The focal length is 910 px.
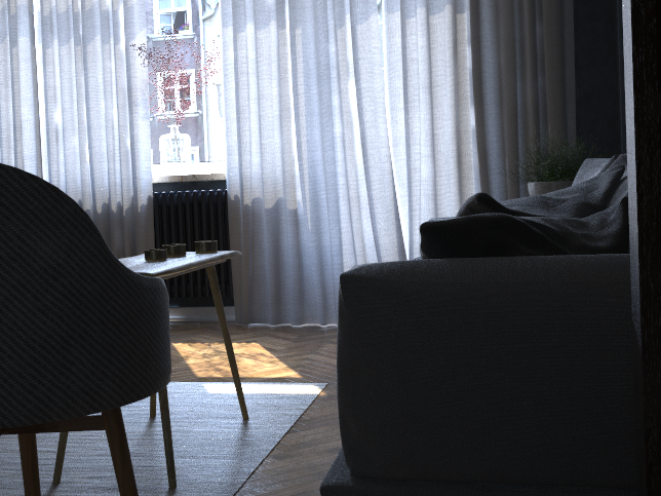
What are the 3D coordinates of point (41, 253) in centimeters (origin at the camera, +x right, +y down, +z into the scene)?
(-48, 1, 149)

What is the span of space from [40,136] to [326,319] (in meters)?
1.93

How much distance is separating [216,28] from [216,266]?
1421 millimetres

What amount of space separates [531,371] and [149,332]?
69 cm

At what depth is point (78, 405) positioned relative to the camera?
156 centimetres

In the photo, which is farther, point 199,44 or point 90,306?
point 199,44

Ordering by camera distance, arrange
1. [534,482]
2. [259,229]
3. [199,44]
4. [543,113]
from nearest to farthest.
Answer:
[534,482] → [543,113] → [259,229] → [199,44]

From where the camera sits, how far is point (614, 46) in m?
4.69

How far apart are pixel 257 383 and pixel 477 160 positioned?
1.87 metres

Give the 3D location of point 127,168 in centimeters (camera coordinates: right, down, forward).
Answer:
(-113, -44, 501)

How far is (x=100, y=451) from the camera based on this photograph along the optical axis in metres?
2.60

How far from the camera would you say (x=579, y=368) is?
1.46 metres

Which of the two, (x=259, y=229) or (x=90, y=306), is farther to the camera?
(x=259, y=229)

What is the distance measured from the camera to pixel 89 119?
5.00m

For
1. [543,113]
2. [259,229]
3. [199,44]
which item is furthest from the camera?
[199,44]

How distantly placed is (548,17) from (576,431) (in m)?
3.44

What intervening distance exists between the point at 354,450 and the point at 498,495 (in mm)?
256

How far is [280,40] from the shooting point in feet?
15.7

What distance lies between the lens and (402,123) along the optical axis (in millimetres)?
4731

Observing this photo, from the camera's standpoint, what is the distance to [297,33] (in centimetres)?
476

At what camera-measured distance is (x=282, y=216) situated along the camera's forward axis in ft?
16.0

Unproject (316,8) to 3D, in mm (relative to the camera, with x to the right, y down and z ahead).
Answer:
(-73, -1254, 4731)

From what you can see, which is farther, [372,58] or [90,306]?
[372,58]
